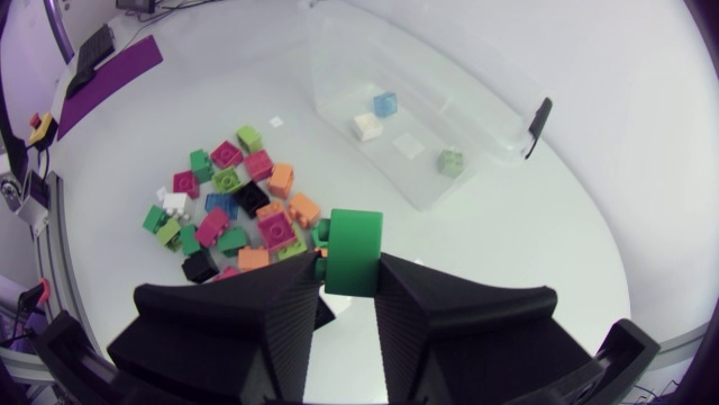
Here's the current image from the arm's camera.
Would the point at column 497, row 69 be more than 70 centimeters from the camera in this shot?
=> no
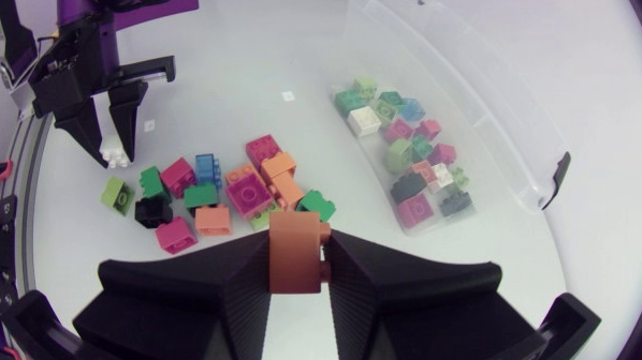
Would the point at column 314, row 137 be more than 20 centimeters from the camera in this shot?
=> yes
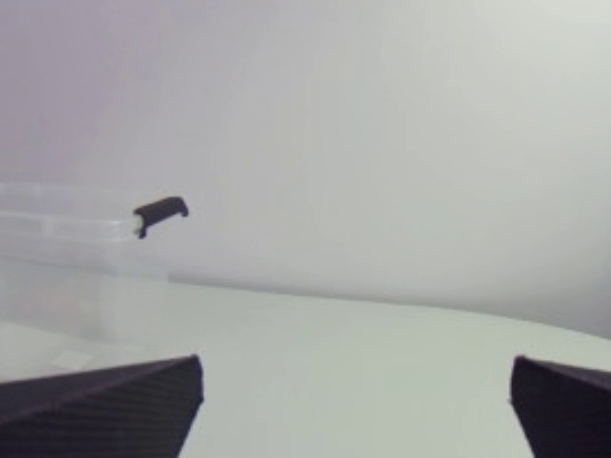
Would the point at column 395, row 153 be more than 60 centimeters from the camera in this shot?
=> yes
